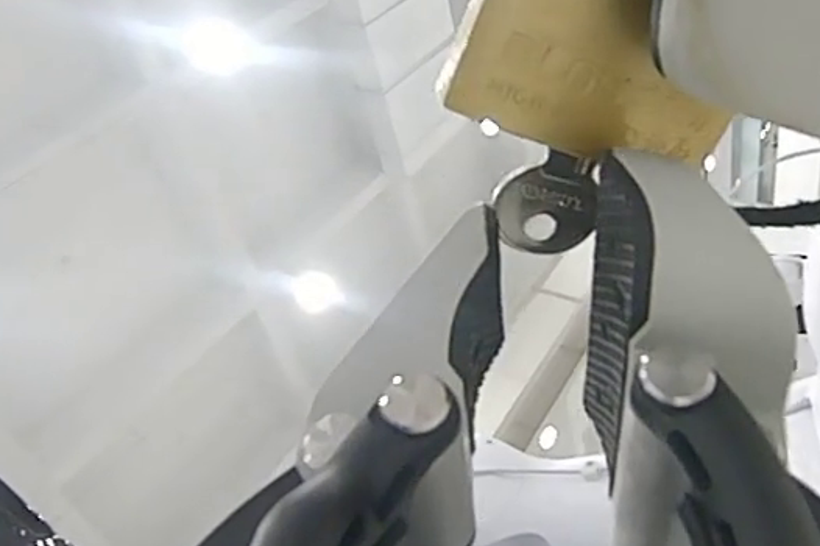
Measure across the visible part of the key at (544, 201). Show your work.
True size ≈ 1.8 cm
Edge pixels: (525, 168), (571, 246)
Apparent size = √((571 − 525)² + (246 − 168)²) = 91 px
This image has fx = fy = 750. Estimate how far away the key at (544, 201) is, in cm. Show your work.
Distance from the camera = focal length × true size ÷ apparent size = 750 × 1.8 ÷ 91 = 14.8 cm
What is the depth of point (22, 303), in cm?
296.8
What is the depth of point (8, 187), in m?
2.80
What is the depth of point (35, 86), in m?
2.88
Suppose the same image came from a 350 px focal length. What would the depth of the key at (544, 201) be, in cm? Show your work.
Distance from the camera = focal length × true size ÷ apparent size = 350 × 1.8 ÷ 91 = 6.9 cm
